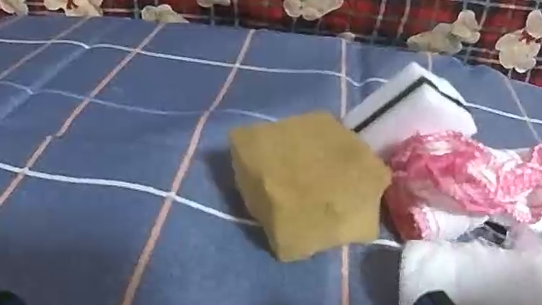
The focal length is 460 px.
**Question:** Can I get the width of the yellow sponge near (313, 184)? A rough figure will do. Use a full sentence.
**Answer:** The true width of the yellow sponge near (313, 184) is 7 cm.

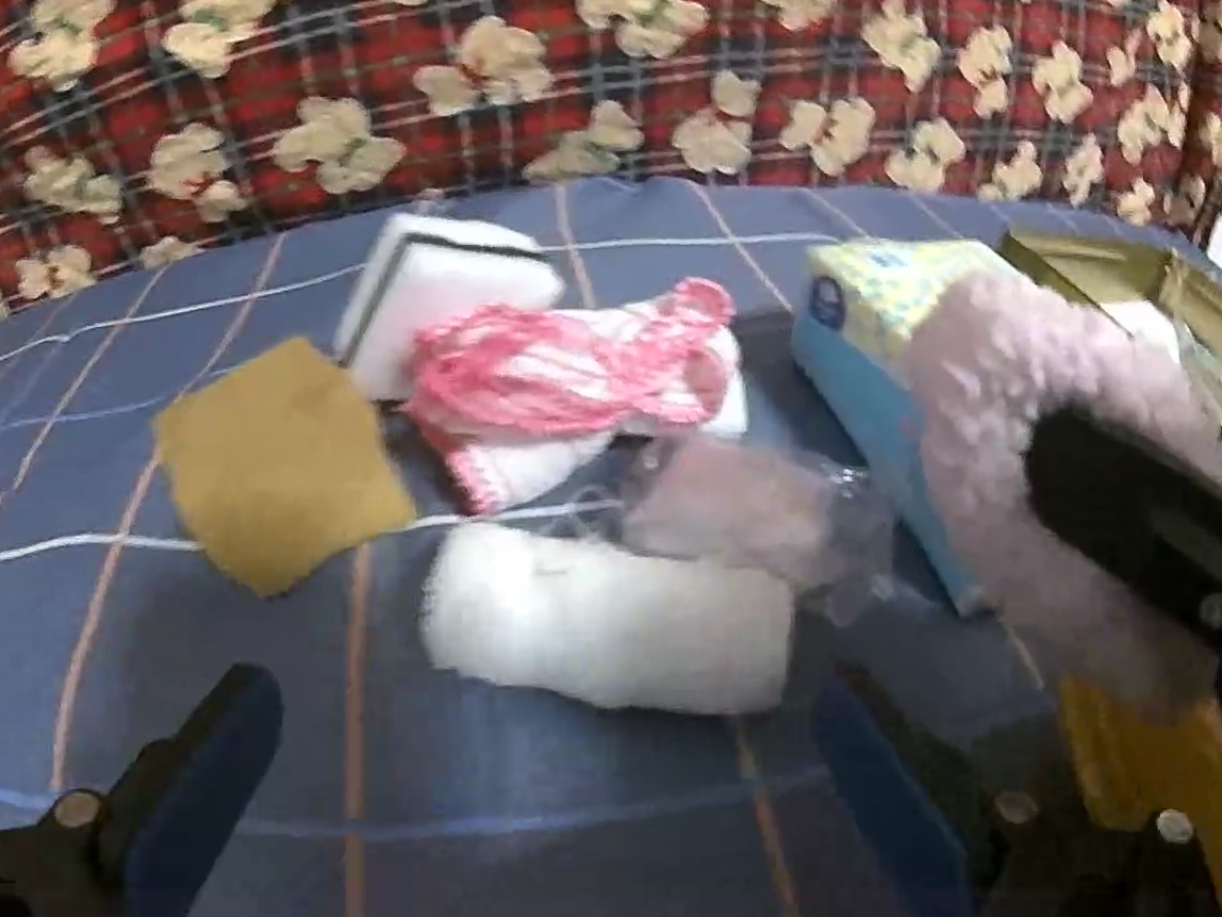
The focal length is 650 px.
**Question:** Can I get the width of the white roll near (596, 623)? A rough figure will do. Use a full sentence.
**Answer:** The true width of the white roll near (596, 623) is 3 cm.

